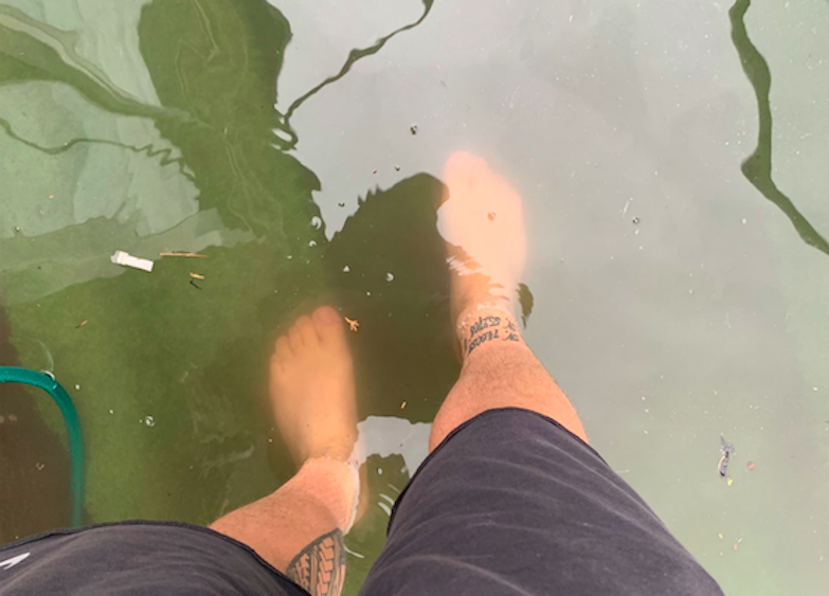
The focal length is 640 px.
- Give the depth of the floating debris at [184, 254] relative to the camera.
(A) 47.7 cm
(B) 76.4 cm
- (B)
